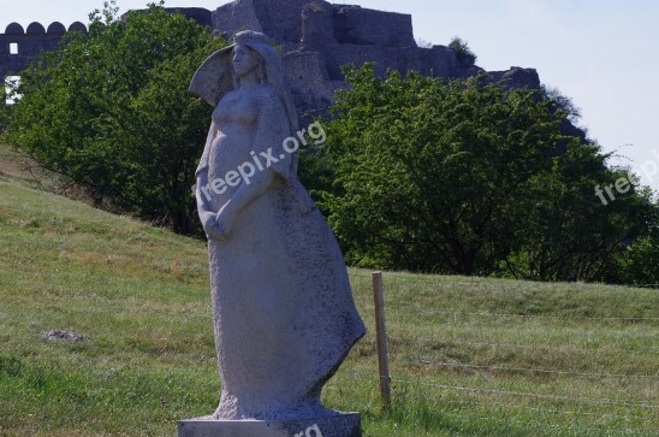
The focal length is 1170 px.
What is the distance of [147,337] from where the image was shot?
15.9 metres

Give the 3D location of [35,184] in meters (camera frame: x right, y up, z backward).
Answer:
(-10.88, 1.24, -42.76)

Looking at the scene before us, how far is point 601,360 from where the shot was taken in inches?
675

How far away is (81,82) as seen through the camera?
49.2 metres

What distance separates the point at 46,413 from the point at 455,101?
3103cm

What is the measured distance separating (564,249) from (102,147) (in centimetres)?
1667

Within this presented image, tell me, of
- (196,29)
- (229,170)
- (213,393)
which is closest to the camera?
(229,170)

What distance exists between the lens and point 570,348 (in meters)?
17.6

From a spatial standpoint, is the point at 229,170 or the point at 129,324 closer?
the point at 229,170

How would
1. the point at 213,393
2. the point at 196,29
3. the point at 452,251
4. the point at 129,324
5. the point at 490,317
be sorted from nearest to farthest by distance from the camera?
the point at 213,393 < the point at 129,324 < the point at 490,317 < the point at 452,251 < the point at 196,29

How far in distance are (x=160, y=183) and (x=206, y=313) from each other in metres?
21.9

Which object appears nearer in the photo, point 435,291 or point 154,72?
point 435,291

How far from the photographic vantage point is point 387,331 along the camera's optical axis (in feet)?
59.7

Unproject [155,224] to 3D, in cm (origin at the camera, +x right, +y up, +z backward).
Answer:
(-582, -20, -3888)

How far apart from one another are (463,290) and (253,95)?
632 inches

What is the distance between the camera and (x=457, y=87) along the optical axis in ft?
141

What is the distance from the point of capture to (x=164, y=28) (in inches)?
1991

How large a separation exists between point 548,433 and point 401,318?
10131 millimetres

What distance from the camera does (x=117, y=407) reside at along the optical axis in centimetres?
1045

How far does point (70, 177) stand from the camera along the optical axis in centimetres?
4566

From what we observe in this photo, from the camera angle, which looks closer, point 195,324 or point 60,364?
point 60,364

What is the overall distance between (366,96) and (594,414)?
37.4 meters

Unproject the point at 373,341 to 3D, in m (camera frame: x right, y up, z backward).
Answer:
(0.65, -1.81, -17.27)
